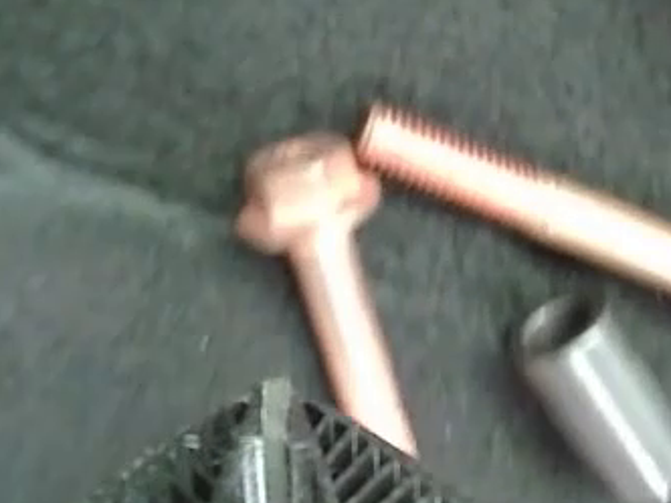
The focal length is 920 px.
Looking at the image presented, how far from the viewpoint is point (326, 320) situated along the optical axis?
0.412ft

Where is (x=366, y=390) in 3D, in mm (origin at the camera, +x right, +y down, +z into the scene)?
(4, 20, 129)

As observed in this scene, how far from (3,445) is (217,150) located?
5.5 cm

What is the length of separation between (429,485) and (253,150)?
51 mm

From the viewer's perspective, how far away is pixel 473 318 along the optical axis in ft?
0.444

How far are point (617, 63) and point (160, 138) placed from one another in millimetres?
63

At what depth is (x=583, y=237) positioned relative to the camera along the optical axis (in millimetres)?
123

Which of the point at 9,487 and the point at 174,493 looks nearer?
the point at 174,493

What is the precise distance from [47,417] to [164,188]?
1.54 inches

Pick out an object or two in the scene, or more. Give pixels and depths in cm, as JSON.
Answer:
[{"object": "loose sleeve", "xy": [607, 400], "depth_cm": 12.6}, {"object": "copper bolt", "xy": [328, 273], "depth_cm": 12.3}]

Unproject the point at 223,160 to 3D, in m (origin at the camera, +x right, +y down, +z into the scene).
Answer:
(-0.015, -0.012, 0.127)

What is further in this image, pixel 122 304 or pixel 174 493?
pixel 122 304

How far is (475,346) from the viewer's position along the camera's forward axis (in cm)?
13.7

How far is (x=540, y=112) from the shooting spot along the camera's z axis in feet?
0.416

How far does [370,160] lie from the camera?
0.400 feet

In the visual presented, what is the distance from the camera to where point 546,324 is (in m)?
0.135

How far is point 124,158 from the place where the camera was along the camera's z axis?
12.6cm
